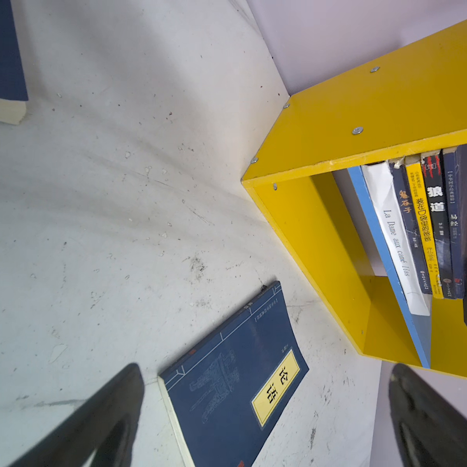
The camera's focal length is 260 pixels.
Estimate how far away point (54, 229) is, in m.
0.177
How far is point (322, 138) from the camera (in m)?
0.289
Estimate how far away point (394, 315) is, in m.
0.626
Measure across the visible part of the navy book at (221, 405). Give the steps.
Physical span ≈ 18.3 cm
Opposite edges: (177, 442), (297, 345)
Span in pixels = √((297 - 177)² + (442 - 345)²) = 154 px
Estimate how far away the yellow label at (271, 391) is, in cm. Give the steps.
Physical span ≈ 8.5 cm
Opposite edges: (256, 415), (294, 357)
Span in pixels = √((294 - 256)² + (415 - 357)²) = 69 px
Distance from the camera = focal length × physical span / span in pixels = 260 × 8.5 / 69 = 32.0 cm
